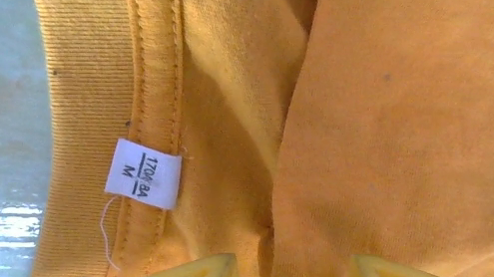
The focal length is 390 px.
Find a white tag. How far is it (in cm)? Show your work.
Location: (144, 175)
Edges: (112, 164), (178, 184)
Size in pixels = sqrt((178 - 112)^2 + (184 - 164)^2) = 69 px
Real size ≈ 1.6 cm
Depth = focal length * real size / size in pixels = 390 * 1.6 / 69 = 9.0 cm
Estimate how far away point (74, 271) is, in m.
0.098
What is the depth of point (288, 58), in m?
0.095
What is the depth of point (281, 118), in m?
0.097
